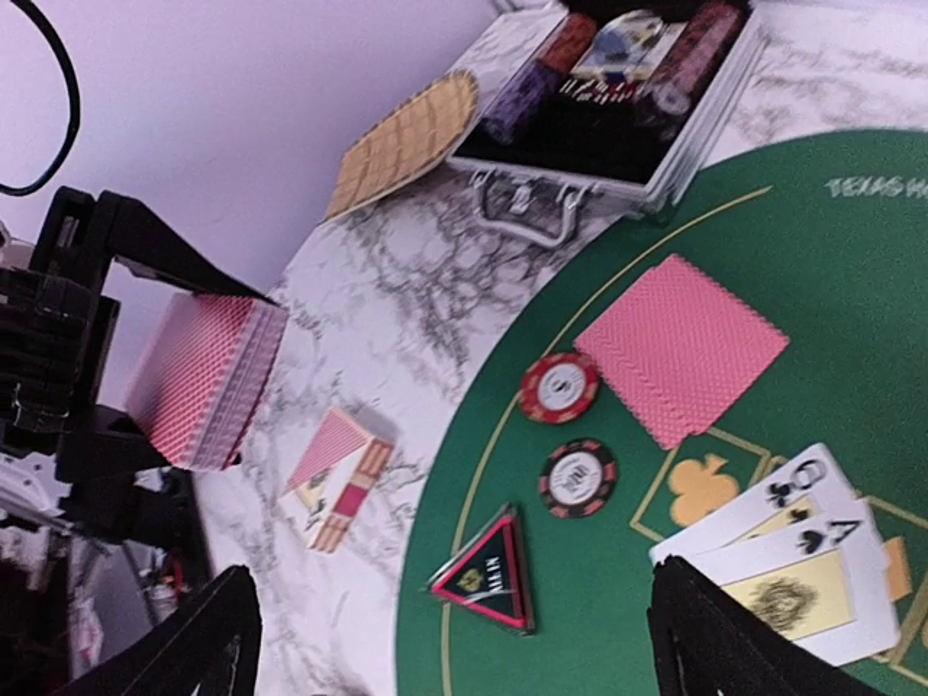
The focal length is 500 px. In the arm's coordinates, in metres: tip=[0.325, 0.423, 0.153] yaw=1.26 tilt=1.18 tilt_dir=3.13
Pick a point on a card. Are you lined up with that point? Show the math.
Card: at (809, 485)
Going straight down, the gripper lands at: (642, 613)
Gap right in the image ≈ 0.083 m
Gap up in the image ≈ 0.035 m
Image right, in the arm's axes = (cos(yaw), sin(yaw)) = (cos(1.26), sin(1.26)) = (0.306, 0.952)
Image up, in the arm's axes = (-sin(yaw), cos(yaw)) = (-0.952, 0.306)
Move = gap right · image right + gap up · image up = 0.083 · (0.306, 0.952) + 0.035 · (-0.952, 0.306) = (-0.008, 0.090) m
Goal = tip + move = (0.325, 0.423) + (-0.008, 0.090) = (0.317, 0.513) m
Distance to move = √((-0.008)² + 0.090²) = 0.090 m
Lined up (within 0.02 m)? 0.090 ≥ 0.02, so no
